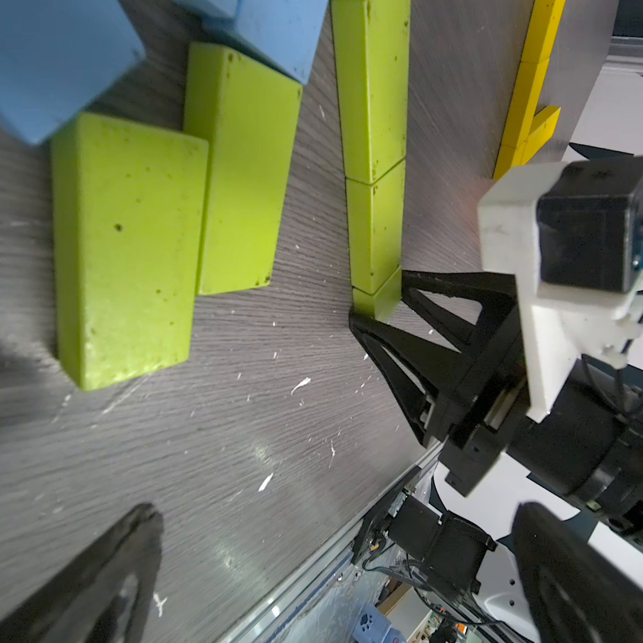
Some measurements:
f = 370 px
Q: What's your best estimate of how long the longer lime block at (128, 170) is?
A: 6 cm
